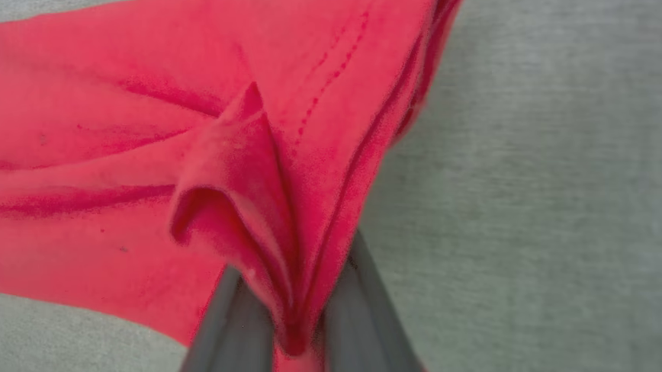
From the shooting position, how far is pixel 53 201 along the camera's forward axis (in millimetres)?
163

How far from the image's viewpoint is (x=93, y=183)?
5.87 inches

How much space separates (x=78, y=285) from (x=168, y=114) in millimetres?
97

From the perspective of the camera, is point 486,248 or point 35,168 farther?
point 35,168

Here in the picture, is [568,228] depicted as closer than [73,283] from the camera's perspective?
Yes

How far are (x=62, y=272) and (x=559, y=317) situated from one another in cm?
19.6

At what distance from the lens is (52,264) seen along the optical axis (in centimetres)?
16.6

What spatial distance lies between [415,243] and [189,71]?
0.316 ft

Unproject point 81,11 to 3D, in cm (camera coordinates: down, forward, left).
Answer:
(-7.6, 14.5, 10.8)

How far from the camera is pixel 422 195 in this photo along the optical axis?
0.122 metres

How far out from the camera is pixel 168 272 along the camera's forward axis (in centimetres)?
14.4

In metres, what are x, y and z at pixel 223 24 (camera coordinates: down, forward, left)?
(-0.053, 0.115, 0.035)

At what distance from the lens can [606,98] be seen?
108 mm

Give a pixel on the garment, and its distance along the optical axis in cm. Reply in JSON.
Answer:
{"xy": [114, 129], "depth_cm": 14.6}

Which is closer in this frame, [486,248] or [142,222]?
[486,248]

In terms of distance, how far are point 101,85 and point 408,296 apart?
14.5 centimetres

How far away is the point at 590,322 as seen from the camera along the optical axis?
113 mm

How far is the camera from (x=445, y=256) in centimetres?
12.1
